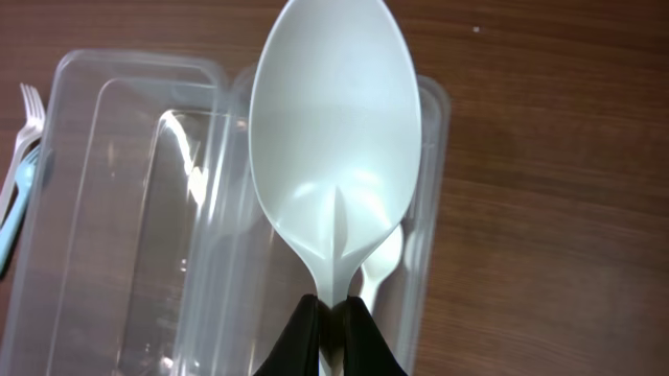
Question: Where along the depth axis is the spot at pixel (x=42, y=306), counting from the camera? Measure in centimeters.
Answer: Approx. 25.1 centimeters.

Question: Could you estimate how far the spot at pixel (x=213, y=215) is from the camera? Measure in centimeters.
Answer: Approx. 31.6 centimeters.

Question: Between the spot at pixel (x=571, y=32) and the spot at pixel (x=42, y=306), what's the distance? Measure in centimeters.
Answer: Approx. 46.5 centimeters.

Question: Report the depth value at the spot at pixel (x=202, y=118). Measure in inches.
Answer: Approx. 12.8 inches.

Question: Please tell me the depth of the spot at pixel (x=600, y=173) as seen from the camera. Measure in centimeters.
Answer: Approx. 26.2 centimeters.

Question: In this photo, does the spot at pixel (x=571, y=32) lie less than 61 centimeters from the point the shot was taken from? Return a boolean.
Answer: True

